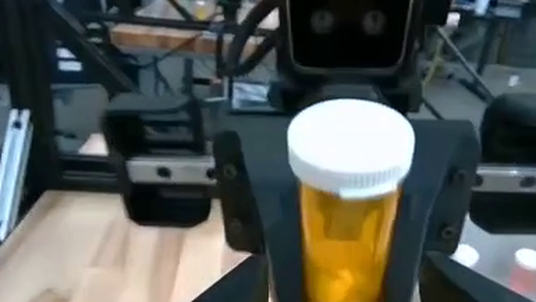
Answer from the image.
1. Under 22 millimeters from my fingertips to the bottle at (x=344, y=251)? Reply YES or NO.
YES
